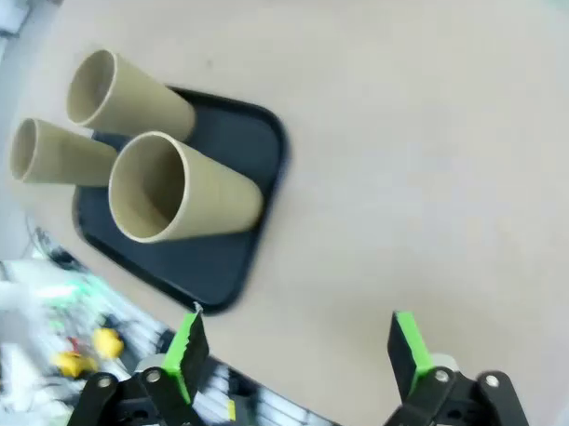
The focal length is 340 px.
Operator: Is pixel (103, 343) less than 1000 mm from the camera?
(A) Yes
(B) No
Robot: A
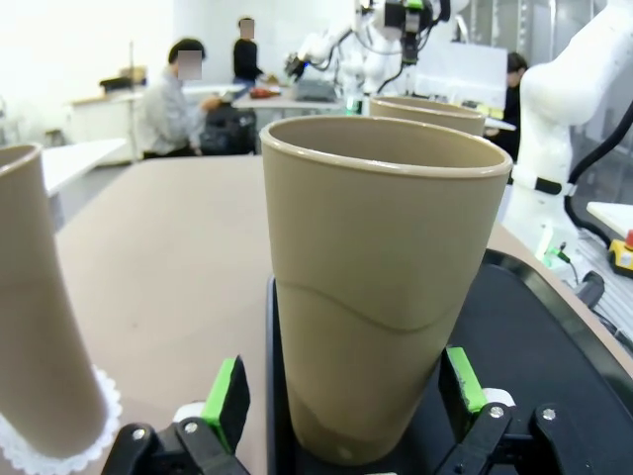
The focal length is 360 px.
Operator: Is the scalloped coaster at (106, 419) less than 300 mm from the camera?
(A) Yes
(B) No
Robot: A
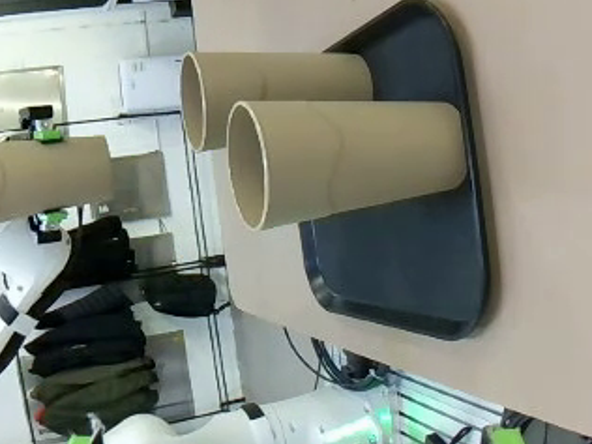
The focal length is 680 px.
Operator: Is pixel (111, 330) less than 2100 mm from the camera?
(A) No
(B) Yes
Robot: A
